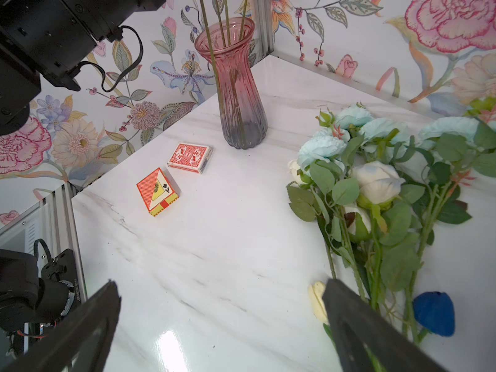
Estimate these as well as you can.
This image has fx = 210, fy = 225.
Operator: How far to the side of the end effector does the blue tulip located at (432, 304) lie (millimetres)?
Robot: That's 239 millimetres to the right.
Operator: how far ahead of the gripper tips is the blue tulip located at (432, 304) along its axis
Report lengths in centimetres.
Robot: Estimated 9.1 centimetres.
